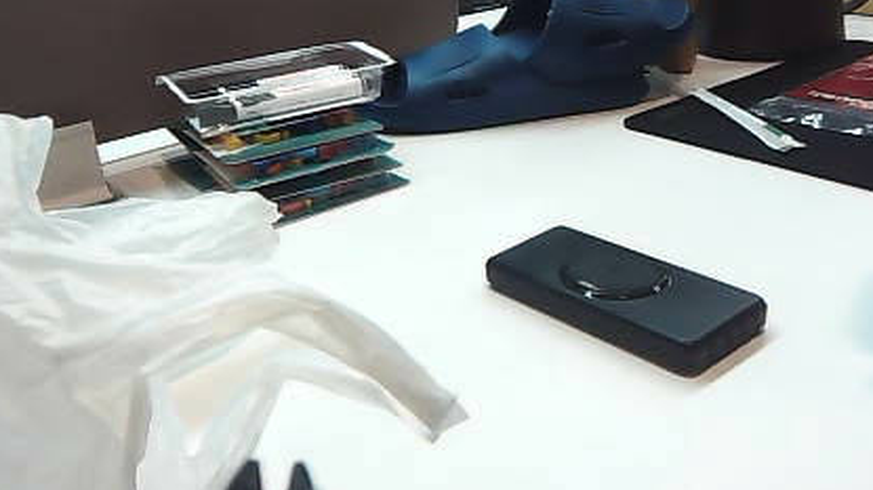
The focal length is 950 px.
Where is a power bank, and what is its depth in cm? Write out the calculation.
Location: (663, 312)
Opposite edges: (499, 254), (744, 344)
Size in pixels = √((744 − 499)² + (344 − 254)²) = 261 px
Real size ≈ 14.0 cm
Depth = focal length × real size / size in pixels = 950 × 14.0 / 261 = 51.0 cm
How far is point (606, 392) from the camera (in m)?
0.451
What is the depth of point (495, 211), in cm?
66.6
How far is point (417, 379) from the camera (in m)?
0.273
